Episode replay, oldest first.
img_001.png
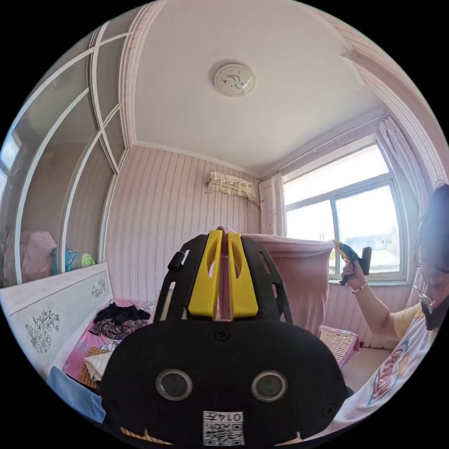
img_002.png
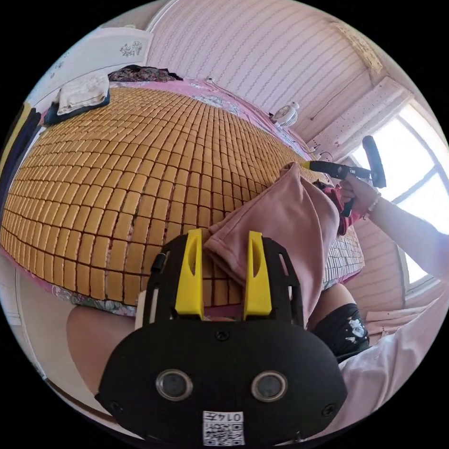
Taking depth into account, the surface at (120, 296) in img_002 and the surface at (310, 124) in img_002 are 3.3 m apart.
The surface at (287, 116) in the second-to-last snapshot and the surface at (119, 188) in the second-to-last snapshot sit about 3.6 m from each other.
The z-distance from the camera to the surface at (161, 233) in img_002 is 0.2 m.
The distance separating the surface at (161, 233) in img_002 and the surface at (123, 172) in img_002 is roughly 0.2 m.
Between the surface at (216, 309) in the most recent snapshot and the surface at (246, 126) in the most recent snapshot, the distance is 1.0 m.
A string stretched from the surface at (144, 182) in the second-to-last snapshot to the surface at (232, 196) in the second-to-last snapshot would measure 2.1 m.
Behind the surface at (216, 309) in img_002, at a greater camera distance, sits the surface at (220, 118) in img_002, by 0.4 m.
